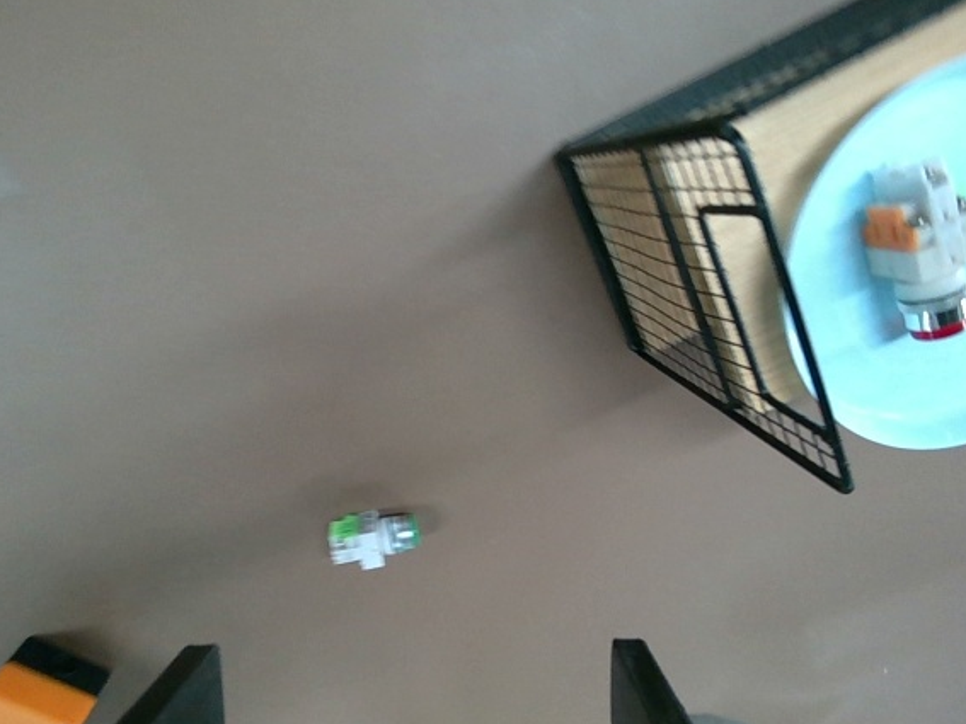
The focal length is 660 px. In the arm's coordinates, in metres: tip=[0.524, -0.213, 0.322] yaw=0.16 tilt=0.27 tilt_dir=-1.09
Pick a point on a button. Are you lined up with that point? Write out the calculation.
Button: pixel (920, 256)
Where the gripper would land: (405, 341)
Offset right in the picture: about 0.226 m
Offset up in the picture: about 0.076 m
Picture right, in the arm's axes = (cos(yaw), sin(yaw)) = (cos(0.16), sin(0.16)) = (0.987, 0.159)
Picture up, in the arm's axes = (-sin(yaw), cos(yaw)) = (-0.159, 0.987)
Move = offset right * picture right + offset up * picture up = 0.226 * (0.987, 0.159) + 0.076 * (-0.159, 0.987) = (0.211, 0.111) m
New position = tip + move = (0.524, -0.213) + (0.211, 0.111) = (0.735, -0.102) m
Length of the move = sqrt(0.211^2 + 0.111^2) = 0.238 m
Lined up (within 0.02 m)? 0.238 >= 0.02, so no
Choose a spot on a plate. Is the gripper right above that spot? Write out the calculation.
Plate: pixel (883, 394)
Where the gripper would land: (405, 341)
Offset right in the picture: about 0.245 m
Offset up in the picture: about 0.002 m
Picture right, in the arm's axes = (cos(yaw), sin(yaw)) = (cos(0.16), sin(0.16)) = (0.987, 0.159)
Picture up, in the arm's axes = (-sin(yaw), cos(yaw)) = (-0.159, 0.987)
Move = offset right * picture right + offset up * picture up = 0.245 * (0.987, 0.159) + 0.002 * (-0.159, 0.987) = (0.241, 0.041) m
New position = tip + move = (0.524, -0.213) + (0.241, 0.041) = (0.765, -0.172) m
Length of the move = sqrt(0.241^2 + 0.041^2) = 0.244 m
Lined up (within 0.02 m)? 0.244 >= 0.02, so no
